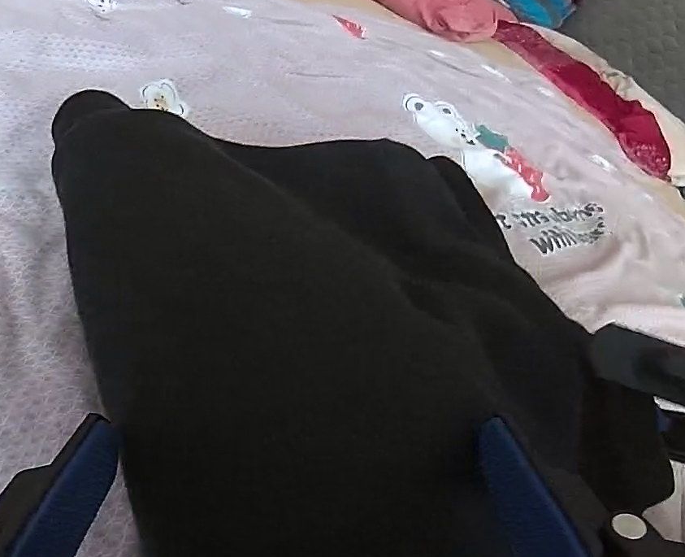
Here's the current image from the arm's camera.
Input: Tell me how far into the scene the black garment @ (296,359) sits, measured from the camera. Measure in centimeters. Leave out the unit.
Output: 12.5
